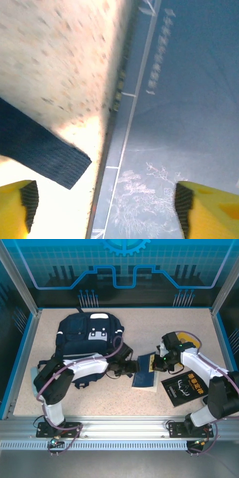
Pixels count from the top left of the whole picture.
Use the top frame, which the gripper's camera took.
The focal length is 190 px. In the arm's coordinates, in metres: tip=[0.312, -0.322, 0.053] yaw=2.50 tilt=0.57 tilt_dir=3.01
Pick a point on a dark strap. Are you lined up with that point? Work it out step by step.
Dark strap: pixel (7, 134)
Going straight down, the gripper lands at: (76, 160)
Gap right in the image ≈ -0.038 m
Gap up in the image ≈ 0.024 m
Image right, in the arm's axes = (cos(yaw), sin(yaw)) = (cos(2.50), sin(2.50)) = (-0.801, 0.598)
Image up, in the arm's axes = (-sin(yaw), cos(yaw)) = (-0.598, -0.801)
Move = gap right × image right + gap up × image up = -0.038 × (-0.801, 0.598) + 0.024 × (-0.598, -0.801) = (0.016, -0.042) m
Target = tip + move = (0.312, -0.322) + (0.016, -0.042) = (0.328, -0.364) m
Distance to move = √(0.016² + (-0.042)²) = 0.045 m
Lined up (within 0.02 m)? 0.045 ≥ 0.02, so no
